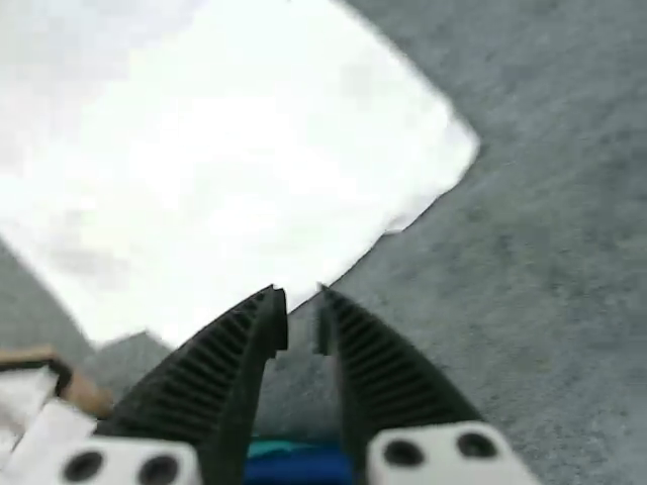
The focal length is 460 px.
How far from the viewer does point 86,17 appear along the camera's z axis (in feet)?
0.597

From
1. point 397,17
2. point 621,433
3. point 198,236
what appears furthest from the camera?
point 621,433

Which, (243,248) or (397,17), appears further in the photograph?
(243,248)

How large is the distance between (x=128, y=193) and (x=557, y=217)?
20.2cm

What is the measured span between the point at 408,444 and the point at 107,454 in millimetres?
49

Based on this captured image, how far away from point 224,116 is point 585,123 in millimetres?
157

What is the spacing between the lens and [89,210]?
8.49 inches

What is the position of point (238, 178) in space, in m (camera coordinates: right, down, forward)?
(-0.036, -0.026, 0.209)

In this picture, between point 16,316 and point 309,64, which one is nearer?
point 309,64

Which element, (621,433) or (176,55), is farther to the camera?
(621,433)

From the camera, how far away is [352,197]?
21.2 cm

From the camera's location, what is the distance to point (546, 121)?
201mm

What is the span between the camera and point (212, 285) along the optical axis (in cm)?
23.4

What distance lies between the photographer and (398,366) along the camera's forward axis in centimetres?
9.7

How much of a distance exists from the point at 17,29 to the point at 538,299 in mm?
266

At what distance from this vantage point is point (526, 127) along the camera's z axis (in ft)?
0.663

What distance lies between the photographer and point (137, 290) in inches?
9.24

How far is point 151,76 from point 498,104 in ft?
0.483

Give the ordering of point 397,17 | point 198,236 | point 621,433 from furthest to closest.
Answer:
1. point 621,433
2. point 198,236
3. point 397,17

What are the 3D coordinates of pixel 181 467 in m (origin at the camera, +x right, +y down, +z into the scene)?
(-0.021, 0.036, 0.072)

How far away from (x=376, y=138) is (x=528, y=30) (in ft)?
0.240

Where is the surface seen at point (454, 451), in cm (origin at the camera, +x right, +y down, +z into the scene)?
(2.2, 3.5, 7.5)

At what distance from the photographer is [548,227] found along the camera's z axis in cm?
22.1
